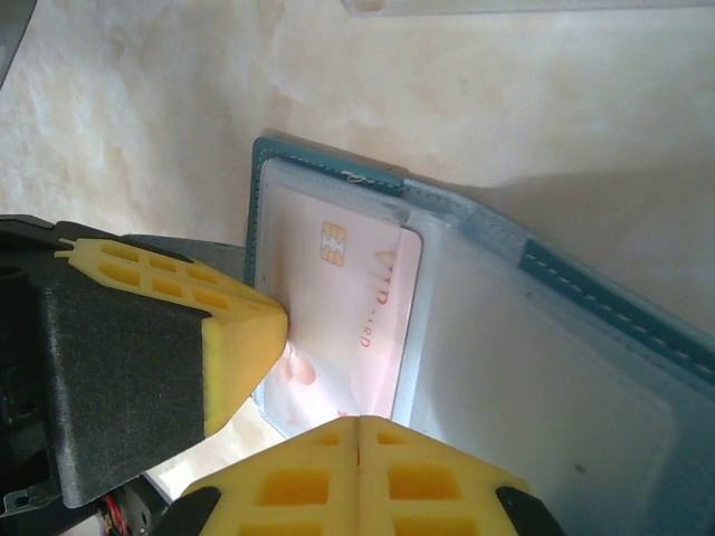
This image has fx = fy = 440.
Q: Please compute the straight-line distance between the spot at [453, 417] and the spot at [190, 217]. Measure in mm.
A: 135mm
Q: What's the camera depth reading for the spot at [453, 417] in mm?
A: 110mm
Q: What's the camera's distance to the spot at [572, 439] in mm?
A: 93mm
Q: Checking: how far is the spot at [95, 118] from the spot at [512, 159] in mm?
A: 217mm
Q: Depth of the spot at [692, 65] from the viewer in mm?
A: 73mm
